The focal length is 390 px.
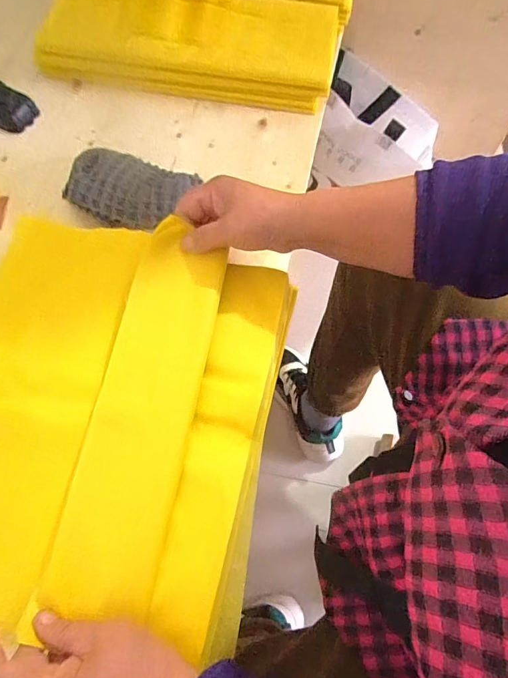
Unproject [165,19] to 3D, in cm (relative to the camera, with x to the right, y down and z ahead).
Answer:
(-10.8, -38.8, 58.4)

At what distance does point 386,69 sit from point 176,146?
513 mm

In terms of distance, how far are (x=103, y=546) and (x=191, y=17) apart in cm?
64.0

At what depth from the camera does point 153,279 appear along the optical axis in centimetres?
37.9

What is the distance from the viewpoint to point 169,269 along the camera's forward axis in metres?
0.38

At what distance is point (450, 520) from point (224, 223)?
0.29 meters

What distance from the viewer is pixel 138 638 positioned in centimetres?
25.5

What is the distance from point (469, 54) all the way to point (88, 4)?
24.96 inches

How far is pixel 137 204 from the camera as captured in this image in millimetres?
480

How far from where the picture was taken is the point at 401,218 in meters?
0.33

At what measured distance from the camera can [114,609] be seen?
26.9cm

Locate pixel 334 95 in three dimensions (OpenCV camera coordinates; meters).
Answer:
(0.147, -0.411, 0.774)

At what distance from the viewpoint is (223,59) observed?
56.9 cm

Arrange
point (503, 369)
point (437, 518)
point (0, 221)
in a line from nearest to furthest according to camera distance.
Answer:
point (437, 518) → point (503, 369) → point (0, 221)

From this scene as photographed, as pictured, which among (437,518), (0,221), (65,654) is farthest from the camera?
(0,221)

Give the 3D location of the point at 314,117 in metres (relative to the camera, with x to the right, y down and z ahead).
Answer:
(0.084, -0.284, 0.587)

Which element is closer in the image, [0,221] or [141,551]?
[141,551]

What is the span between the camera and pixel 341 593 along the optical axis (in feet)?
1.07

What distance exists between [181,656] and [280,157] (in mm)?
551

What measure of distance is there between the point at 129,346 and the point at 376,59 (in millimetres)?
772

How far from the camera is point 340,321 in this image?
20.90 inches

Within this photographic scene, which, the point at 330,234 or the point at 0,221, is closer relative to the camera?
the point at 330,234
